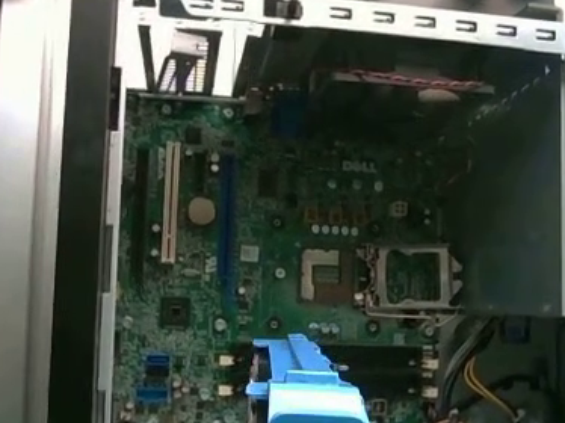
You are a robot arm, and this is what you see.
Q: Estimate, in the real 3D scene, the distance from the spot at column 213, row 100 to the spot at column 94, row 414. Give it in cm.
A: I get 23.1 cm.
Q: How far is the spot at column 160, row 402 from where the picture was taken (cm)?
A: Estimated at 40.7 cm.
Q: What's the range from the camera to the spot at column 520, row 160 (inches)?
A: Its depth is about 14.6 in.
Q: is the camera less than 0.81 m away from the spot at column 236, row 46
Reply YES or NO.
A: YES.
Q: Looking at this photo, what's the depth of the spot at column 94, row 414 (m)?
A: I'd estimate 0.259 m.
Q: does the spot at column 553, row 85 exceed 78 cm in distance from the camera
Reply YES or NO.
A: NO.
